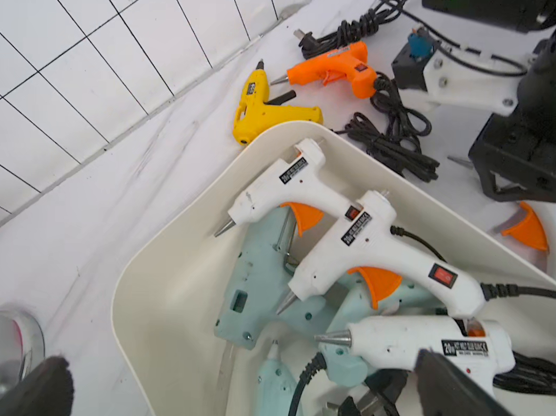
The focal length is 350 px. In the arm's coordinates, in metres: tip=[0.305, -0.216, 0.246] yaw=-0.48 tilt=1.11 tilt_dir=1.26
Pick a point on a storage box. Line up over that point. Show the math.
Storage box: at (176, 245)
Going straight down, the gripper lands at: (328, 409)
Gap right in the image ~ -0.120 m
Gap up in the image ~ 0.126 m
Image right, in the arm's axes = (cos(yaw), sin(yaw)) = (cos(-0.48), sin(-0.48)) = (0.887, -0.462)
Image up, in the arm's axes = (-sin(yaw), cos(yaw)) = (0.462, 0.887)
Move = gap right * image right + gap up * image up = -0.120 * (0.887, -0.462) + 0.126 * (0.462, 0.887) = (-0.048, 0.167) m
New position = tip + move = (0.305, -0.216) + (-0.048, 0.167) = (0.257, -0.049) m
Distance to move = sqrt((-0.048)**2 + 0.167**2) = 0.174 m
Lined up before moving (within 0.02 m)? 0.174 >= 0.02, so no
